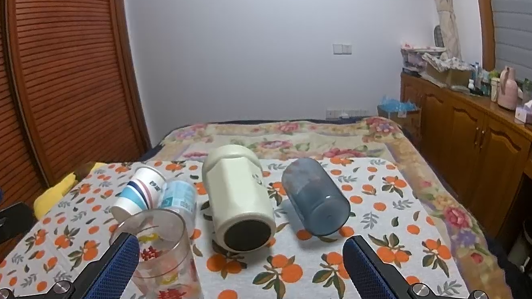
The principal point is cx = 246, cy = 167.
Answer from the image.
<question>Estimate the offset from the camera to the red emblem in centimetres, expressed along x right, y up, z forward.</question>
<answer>(-5.9, -11.3, 18.3)</answer>
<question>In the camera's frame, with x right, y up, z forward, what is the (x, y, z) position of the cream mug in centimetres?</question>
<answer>(-0.3, -4.3, 26.7)</answer>
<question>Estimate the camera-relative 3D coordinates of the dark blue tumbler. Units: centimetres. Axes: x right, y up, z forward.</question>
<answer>(8.7, -4.4, 28.2)</answer>
